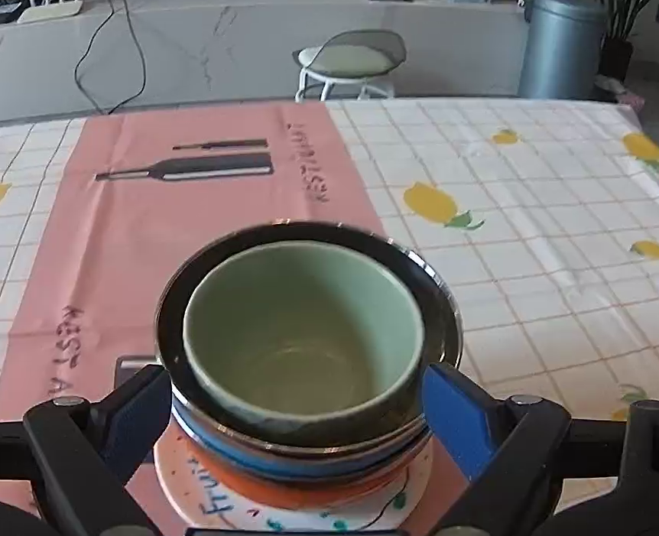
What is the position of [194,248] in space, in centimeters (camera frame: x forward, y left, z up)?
(44.0, 10.6, 1.5)

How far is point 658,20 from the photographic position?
6.364 feet

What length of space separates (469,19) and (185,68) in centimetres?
86.9

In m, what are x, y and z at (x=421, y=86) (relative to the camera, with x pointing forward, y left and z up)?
(1.694, -0.290, 0.560)

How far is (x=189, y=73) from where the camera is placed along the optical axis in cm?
155.0

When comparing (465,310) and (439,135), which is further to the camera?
(439,135)

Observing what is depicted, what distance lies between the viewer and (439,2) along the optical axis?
5.189 feet

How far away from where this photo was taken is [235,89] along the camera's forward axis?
5.271 feet

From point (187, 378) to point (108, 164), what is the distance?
403mm

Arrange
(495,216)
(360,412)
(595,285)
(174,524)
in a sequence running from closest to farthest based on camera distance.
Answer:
(360,412)
(174,524)
(595,285)
(495,216)

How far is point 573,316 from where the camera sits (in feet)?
1.313

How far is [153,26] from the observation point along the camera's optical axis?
144.2 cm

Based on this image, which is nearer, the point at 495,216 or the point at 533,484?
the point at 533,484

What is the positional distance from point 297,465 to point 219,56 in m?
1.535

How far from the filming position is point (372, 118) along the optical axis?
647 millimetres

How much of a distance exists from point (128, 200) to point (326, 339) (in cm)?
30.4

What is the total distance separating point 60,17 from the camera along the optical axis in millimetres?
1374

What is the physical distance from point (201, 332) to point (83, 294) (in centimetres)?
20.8

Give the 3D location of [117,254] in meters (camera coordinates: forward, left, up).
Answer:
(0.431, 0.168, 0.010)

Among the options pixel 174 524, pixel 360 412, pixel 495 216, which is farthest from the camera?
pixel 495 216

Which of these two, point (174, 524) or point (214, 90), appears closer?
point (174, 524)

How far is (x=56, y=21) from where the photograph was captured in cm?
137.1

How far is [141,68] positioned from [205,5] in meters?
0.258
